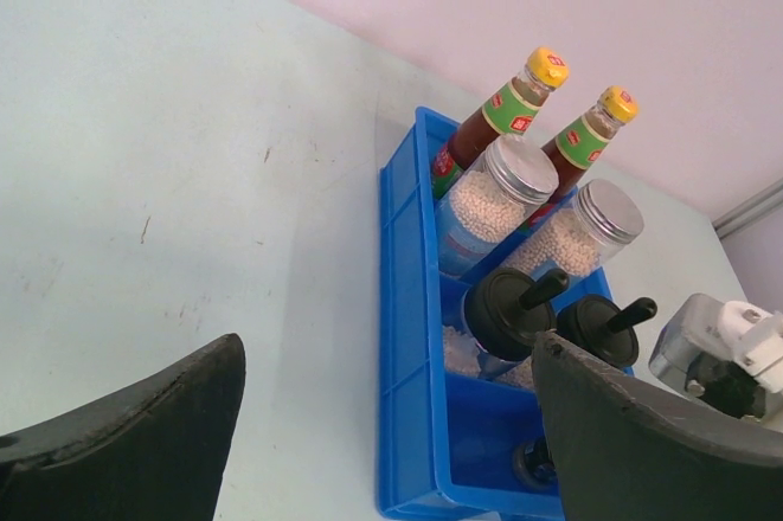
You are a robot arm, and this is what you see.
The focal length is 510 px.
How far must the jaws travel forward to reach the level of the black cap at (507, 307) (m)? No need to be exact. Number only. 0.12
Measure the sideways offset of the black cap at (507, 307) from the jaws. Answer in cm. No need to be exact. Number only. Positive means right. +8
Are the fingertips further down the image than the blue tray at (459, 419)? no
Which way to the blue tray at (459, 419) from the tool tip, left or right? right
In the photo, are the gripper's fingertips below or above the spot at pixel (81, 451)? above
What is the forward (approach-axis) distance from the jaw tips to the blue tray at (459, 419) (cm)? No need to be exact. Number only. 10
